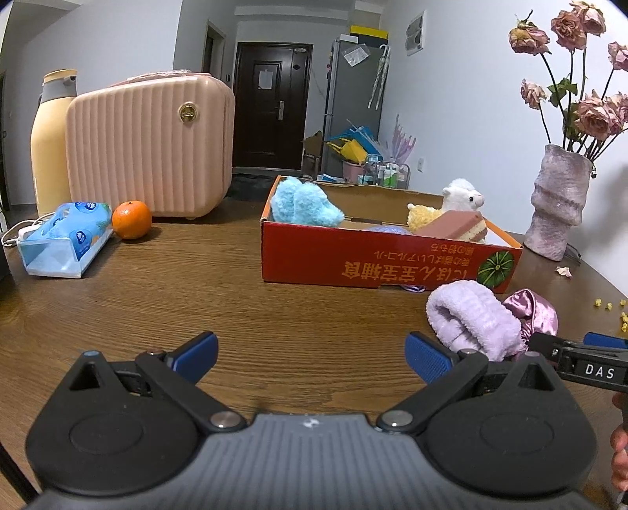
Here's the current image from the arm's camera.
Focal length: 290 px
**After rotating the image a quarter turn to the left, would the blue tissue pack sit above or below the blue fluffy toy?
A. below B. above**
A. below

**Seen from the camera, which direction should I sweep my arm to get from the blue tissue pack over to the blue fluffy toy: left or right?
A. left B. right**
B. right

